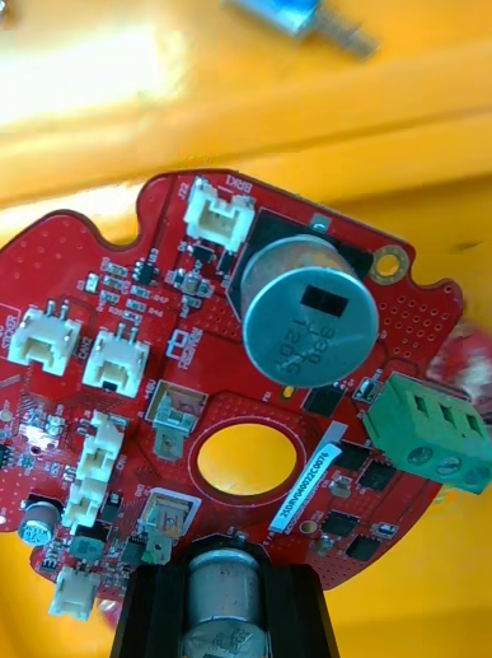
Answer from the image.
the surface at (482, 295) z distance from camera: 209 mm
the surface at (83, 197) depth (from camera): 132 mm
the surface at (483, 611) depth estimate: 267 mm
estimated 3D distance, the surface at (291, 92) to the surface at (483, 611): 279 mm
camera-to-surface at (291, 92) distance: 125 mm
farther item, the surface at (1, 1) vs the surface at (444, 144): the surface at (1, 1)
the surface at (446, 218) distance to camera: 199 mm
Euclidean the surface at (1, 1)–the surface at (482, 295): 211 mm
